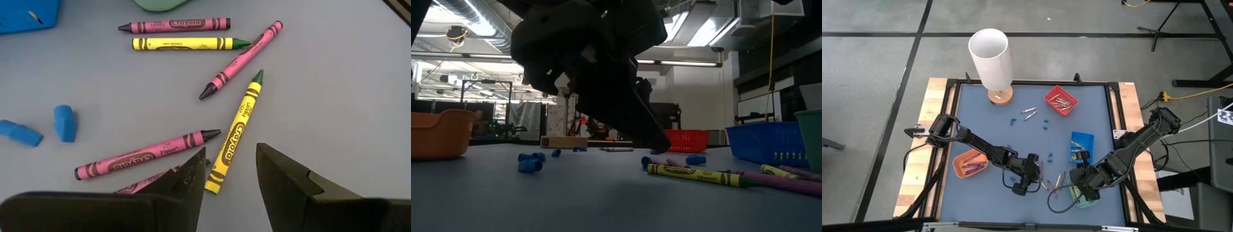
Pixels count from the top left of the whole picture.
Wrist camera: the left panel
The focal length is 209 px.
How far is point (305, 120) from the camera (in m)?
0.139
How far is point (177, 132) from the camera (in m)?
0.137
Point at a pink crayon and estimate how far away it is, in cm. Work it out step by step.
Position in the image: (145, 155)
Edge pixels: (74, 175), (220, 131)
Size in pixels = √((220 − 74)² + (175 − 131)²) = 152 px
Actual size ≈ 9.1 cm
Distance = focal length × actual size / size in pixels = 209 × 9.1 / 152 = 12.5 cm
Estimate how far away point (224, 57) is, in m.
0.160
